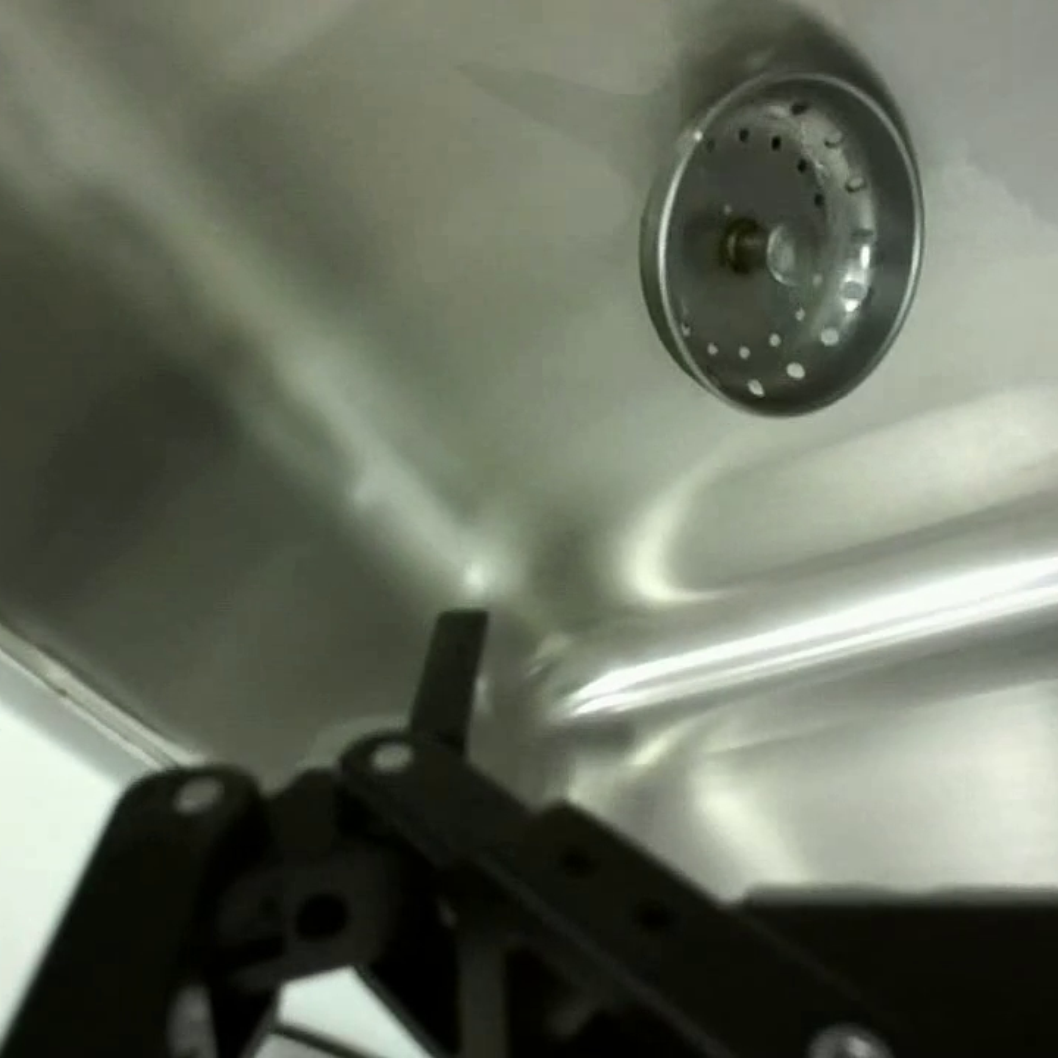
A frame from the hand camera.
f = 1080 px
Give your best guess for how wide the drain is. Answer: Roughly 0.073 m.
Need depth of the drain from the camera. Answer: Roughly 0.286 m.
